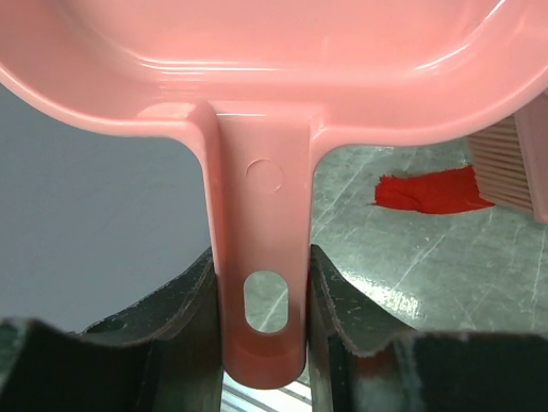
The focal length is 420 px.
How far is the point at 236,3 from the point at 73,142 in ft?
0.701

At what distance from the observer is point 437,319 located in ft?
1.334

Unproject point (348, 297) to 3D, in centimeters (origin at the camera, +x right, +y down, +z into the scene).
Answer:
(1.7, 2.0, 9.3)

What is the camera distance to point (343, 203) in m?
0.441

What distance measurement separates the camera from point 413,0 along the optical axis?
0.107 meters

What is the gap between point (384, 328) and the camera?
75 millimetres

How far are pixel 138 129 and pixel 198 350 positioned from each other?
0.052 metres

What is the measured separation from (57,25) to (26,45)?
14mm

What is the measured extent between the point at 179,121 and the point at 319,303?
53 mm

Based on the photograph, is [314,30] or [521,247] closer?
[314,30]

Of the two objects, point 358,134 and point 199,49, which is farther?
point 199,49

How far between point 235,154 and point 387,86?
0.047m

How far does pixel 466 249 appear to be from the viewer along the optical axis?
0.395 metres

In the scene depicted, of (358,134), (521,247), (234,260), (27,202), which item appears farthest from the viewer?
(521,247)

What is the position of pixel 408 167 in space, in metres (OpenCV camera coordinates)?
(0.135, -0.039, 0.415)

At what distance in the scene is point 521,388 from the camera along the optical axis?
3.1 centimetres

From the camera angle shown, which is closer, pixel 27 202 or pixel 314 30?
pixel 314 30

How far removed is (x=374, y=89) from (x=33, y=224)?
25.3 cm

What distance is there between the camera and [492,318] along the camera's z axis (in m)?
0.388

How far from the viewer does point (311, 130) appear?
0.329 ft

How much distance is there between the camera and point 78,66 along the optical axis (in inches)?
4.35

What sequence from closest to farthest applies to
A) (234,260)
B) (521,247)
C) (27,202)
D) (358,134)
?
(358,134), (234,260), (27,202), (521,247)

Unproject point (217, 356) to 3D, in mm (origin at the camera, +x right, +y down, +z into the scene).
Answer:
(-14, 38, 107)
